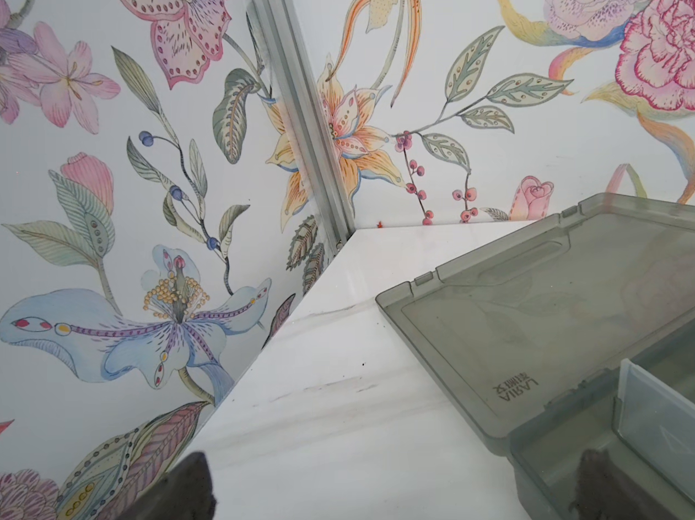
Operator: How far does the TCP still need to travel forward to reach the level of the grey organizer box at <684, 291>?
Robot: Estimated 19 cm.
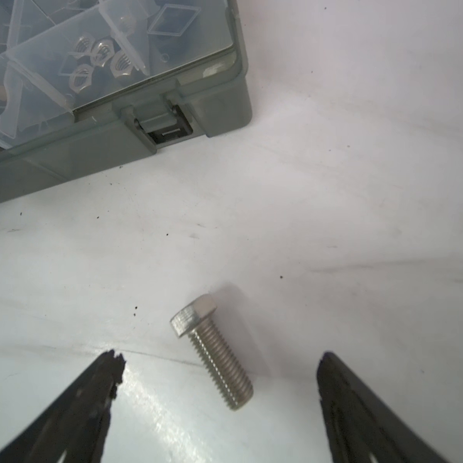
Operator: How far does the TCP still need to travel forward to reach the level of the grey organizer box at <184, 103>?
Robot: Estimated 8 cm.
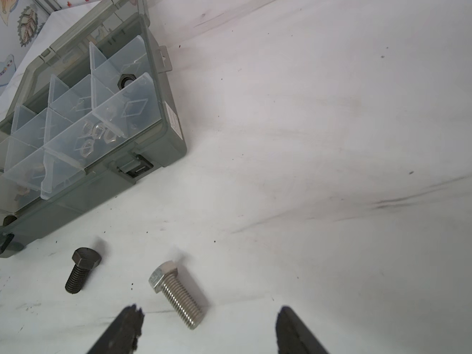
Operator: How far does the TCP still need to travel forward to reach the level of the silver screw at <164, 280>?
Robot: Estimated 8 cm.
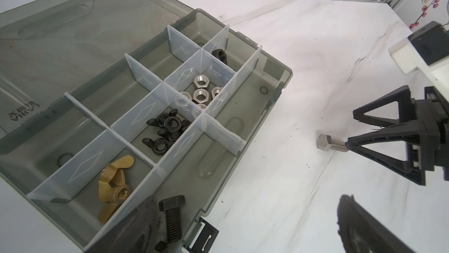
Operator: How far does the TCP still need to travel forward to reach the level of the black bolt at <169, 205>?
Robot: Estimated 7 cm.
